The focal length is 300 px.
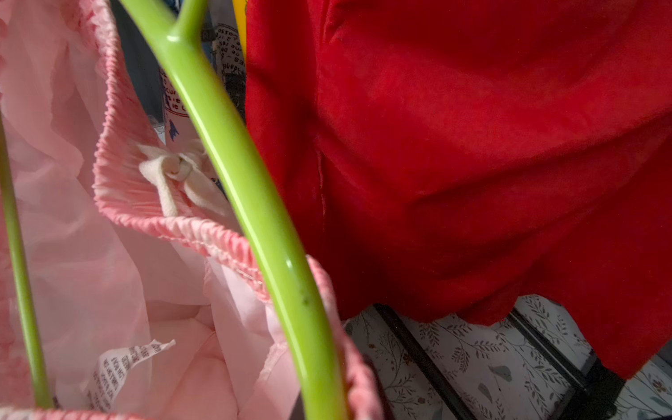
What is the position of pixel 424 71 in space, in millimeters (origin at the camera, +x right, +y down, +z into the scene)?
(46, -68, 153)

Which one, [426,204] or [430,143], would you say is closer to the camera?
[430,143]

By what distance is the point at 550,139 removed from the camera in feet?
0.568

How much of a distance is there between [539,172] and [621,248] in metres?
0.156

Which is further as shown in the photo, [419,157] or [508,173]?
[508,173]

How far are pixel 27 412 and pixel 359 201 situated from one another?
193mm

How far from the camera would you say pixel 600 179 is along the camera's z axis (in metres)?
0.208

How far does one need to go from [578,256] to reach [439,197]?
0.677ft

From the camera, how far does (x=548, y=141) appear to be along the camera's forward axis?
17.3 centimetres

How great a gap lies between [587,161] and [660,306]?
195mm

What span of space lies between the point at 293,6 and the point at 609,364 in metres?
0.462

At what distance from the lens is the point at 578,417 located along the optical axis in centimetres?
35.1

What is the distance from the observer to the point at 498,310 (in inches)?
14.64

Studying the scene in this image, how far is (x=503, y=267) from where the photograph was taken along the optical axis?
0.985 ft

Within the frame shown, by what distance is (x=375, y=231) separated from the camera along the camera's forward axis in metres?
0.258

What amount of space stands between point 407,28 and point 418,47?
0.011 meters

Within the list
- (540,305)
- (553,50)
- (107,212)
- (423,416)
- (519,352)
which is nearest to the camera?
(107,212)

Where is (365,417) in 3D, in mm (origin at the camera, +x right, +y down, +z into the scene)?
(6, 40, 63)

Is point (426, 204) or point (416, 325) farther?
point (416, 325)

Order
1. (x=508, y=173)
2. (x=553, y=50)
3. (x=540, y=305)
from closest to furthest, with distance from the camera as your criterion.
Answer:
1. (x=553, y=50)
2. (x=508, y=173)
3. (x=540, y=305)

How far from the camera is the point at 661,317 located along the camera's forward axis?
28.2cm

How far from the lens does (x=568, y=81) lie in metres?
0.166

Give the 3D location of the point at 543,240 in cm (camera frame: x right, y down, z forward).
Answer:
(18.9, 2.6, 26.6)
